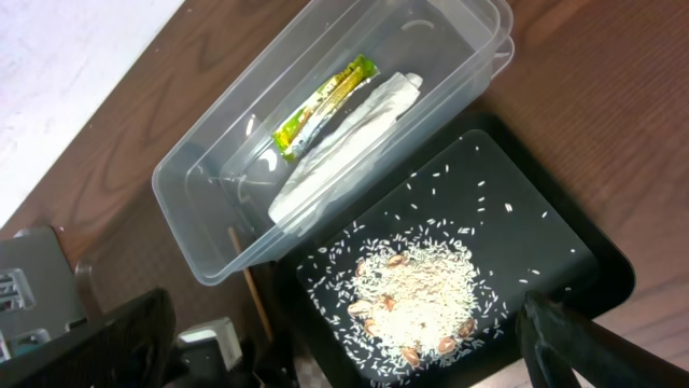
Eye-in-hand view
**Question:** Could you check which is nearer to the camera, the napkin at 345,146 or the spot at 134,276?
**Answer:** the napkin at 345,146

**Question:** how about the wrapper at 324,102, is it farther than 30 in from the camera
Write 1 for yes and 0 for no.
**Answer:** 0

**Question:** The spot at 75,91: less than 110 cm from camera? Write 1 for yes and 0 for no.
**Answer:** 1

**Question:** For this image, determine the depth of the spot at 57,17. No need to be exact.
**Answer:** 39 cm

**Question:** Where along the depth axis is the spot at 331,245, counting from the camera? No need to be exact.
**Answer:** 38 cm

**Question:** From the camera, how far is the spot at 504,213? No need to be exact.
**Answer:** 31 cm

